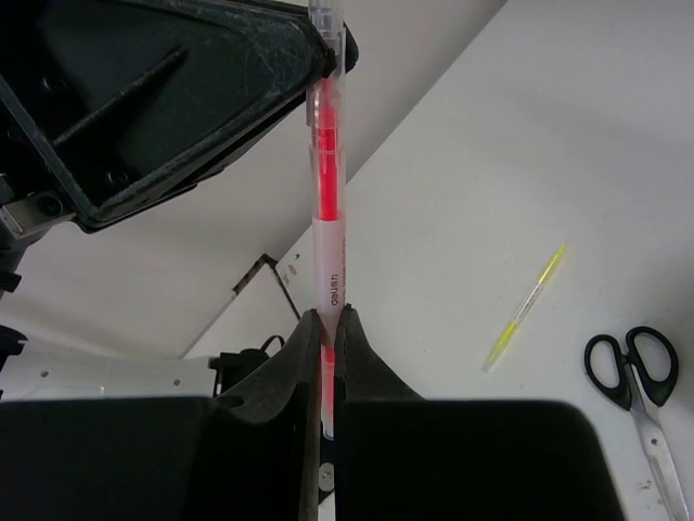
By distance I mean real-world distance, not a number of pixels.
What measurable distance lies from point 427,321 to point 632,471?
0.753 feet

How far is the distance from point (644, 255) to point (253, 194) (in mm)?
535

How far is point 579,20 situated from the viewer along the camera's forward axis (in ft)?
1.753

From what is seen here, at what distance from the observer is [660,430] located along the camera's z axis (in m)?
0.310

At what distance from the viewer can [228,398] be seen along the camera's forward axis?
0.074 meters

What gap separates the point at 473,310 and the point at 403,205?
0.199m

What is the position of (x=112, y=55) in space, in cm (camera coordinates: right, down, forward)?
(-6.3, -5.5, 11.3)

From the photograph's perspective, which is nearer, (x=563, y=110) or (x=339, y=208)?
(x=339, y=208)

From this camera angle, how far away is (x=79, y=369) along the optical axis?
1.334ft

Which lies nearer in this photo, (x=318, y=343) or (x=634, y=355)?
(x=318, y=343)

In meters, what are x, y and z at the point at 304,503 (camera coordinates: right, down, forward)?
(-0.007, 0.039, 0.069)

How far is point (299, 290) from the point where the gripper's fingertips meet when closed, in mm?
520

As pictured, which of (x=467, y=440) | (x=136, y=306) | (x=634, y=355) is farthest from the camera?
(x=136, y=306)

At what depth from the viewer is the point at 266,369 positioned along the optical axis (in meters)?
0.092

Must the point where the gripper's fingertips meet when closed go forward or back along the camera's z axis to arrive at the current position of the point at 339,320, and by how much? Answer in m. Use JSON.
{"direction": "back", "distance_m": 0.018}

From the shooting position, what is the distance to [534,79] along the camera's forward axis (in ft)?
1.773

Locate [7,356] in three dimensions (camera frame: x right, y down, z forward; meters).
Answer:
(-0.320, 0.087, 0.396)

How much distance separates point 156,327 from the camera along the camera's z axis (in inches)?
29.83

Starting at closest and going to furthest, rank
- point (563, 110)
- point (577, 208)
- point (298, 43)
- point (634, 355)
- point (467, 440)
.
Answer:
point (467, 440) → point (298, 43) → point (634, 355) → point (577, 208) → point (563, 110)

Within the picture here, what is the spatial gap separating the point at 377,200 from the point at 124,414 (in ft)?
2.027

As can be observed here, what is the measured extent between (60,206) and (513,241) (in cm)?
42.6

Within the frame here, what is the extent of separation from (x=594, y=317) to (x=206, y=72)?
1.251 ft

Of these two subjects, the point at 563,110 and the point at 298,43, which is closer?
the point at 298,43

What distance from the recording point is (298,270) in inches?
27.09

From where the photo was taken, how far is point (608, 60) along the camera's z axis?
48.1cm

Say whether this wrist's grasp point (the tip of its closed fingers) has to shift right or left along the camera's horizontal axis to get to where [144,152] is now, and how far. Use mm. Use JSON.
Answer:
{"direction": "left", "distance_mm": 54}

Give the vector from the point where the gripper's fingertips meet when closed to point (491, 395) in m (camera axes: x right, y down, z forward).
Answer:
(0.141, 0.106, 0.255)
